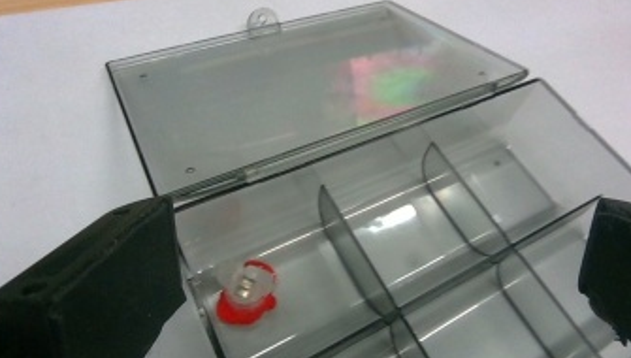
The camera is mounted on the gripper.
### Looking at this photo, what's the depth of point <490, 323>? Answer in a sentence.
Measured from the camera, point <490, 323> is 6.7 in away.

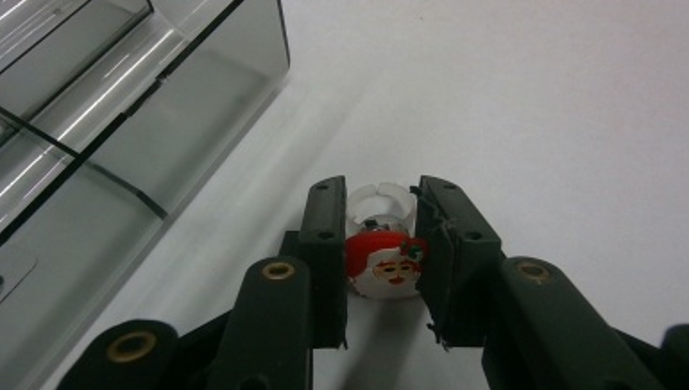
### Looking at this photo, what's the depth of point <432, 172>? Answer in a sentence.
Measured from the camera, point <432, 172> is 4.8 in away.

